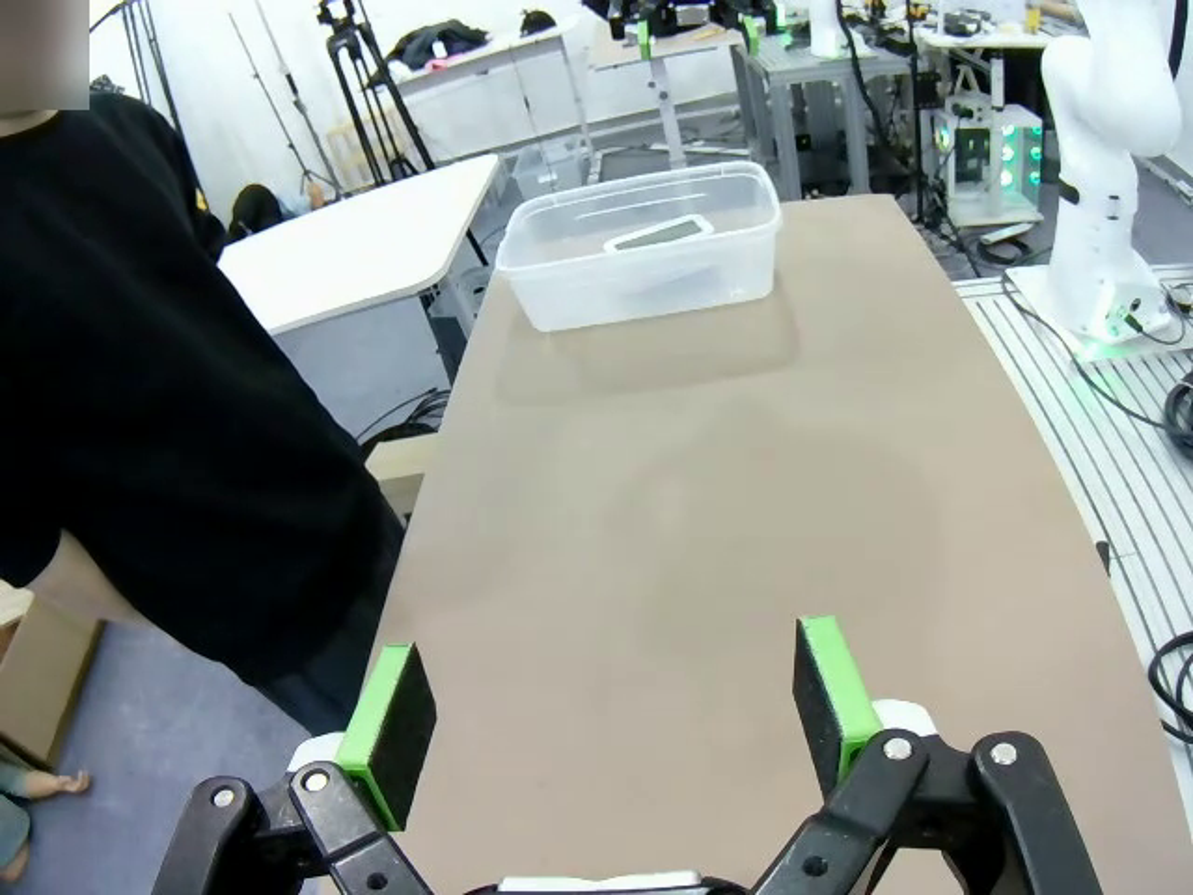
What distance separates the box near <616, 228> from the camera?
89.0 cm
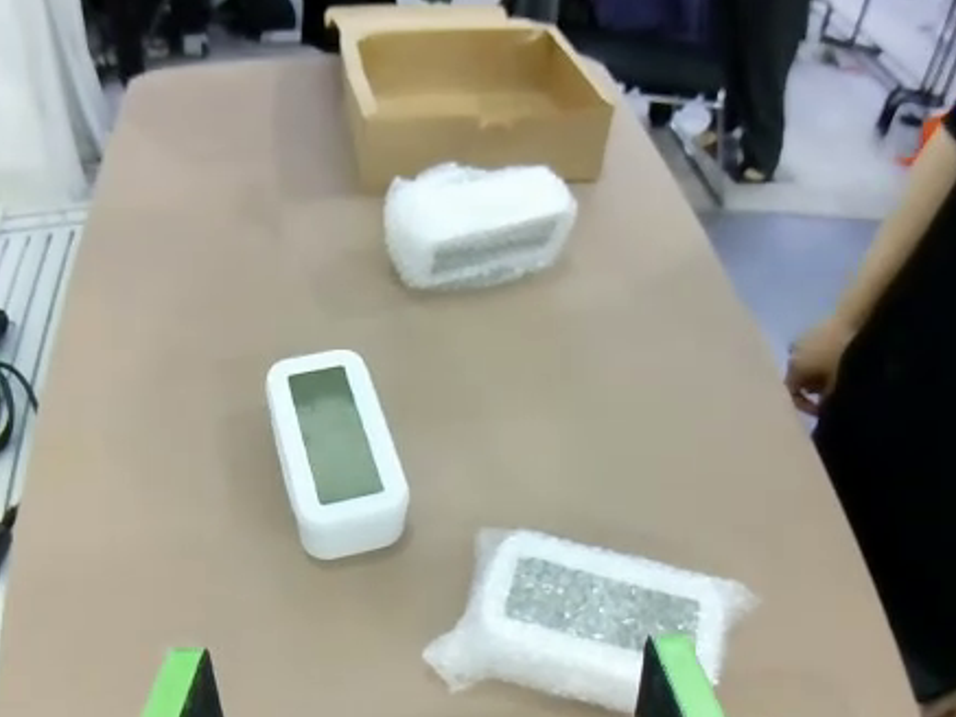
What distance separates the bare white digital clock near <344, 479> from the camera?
48.5 cm
